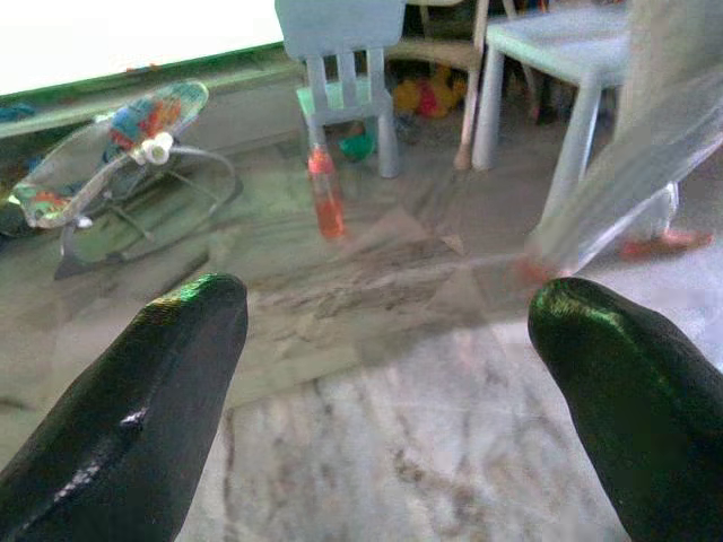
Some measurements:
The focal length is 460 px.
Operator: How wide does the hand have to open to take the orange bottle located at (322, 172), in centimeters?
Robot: A gripper closing on the orange bottle located at (322, 172) needs an opening of about 7.9 centimeters.
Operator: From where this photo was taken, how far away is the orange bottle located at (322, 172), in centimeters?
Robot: The orange bottle located at (322, 172) has a depth from the camera of 123.3 centimeters.
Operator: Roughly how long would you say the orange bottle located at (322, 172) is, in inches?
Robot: Measured end to end, the orange bottle located at (322, 172) is approximately 10.8 inches.
